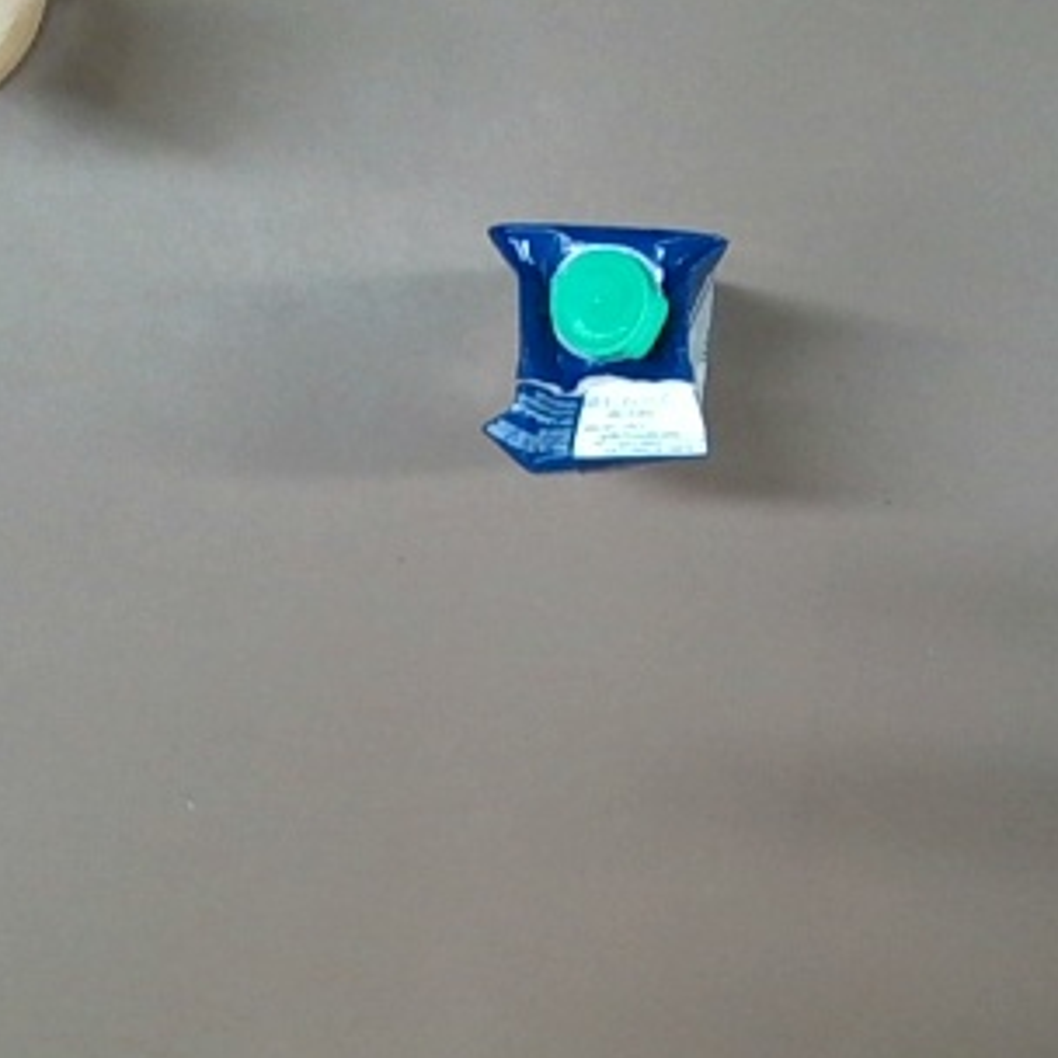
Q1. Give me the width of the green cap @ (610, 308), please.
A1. Just about 33 mm.

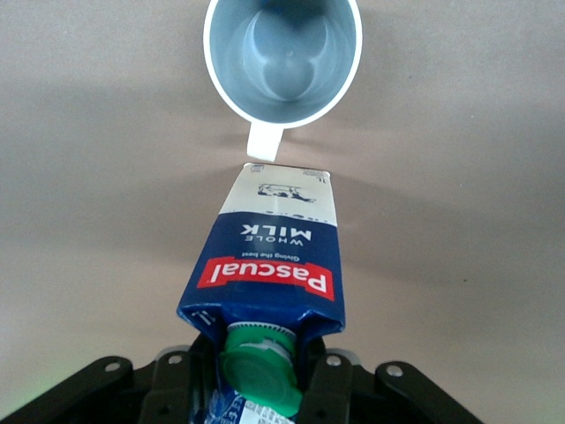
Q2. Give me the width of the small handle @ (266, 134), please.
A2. Just about 19 mm.

